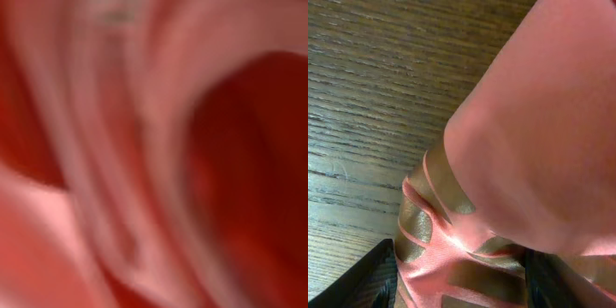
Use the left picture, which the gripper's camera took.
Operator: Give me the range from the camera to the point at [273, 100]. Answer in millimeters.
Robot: 111mm
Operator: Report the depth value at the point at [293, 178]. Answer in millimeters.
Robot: 114mm
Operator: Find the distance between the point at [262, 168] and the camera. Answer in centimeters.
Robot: 11.4cm
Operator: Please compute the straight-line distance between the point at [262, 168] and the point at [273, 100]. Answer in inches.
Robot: 0.5in
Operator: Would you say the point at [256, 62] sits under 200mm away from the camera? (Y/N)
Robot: Y
